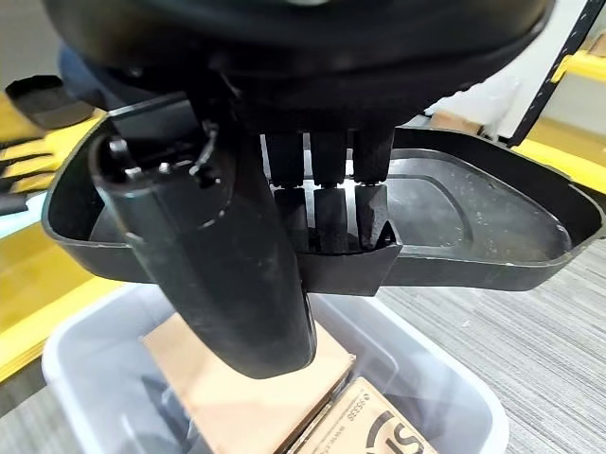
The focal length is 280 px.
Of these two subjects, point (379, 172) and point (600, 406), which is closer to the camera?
point (379, 172)

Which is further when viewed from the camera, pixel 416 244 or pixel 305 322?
pixel 416 244

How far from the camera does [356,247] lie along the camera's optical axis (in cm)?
10.8

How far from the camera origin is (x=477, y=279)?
12.8 centimetres

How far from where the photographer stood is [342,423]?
41.2 centimetres

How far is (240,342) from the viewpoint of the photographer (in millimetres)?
81

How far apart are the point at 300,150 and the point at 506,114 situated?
5.379ft

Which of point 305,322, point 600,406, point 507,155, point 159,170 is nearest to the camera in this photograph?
point 159,170

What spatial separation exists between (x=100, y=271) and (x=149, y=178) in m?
0.108

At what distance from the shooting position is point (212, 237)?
2.33 inches

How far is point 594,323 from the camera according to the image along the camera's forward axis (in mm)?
948

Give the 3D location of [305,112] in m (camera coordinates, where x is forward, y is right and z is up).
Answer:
(0.068, 0.001, 0.029)

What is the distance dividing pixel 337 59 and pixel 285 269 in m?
0.050

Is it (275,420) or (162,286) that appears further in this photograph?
(275,420)

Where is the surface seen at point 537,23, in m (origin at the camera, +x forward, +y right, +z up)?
(0.045, 0.038, 0.034)

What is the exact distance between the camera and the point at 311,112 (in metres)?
0.068

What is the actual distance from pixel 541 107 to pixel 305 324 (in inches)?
61.44

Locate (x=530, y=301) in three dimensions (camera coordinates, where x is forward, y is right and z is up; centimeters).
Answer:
(101.0, 80.3, -23.4)

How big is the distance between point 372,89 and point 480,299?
3.813ft

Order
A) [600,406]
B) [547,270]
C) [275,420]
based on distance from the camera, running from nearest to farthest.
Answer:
[547,270]
[275,420]
[600,406]

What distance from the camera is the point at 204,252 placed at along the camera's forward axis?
6.0cm

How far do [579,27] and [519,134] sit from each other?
425mm

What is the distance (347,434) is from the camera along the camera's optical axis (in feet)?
1.313
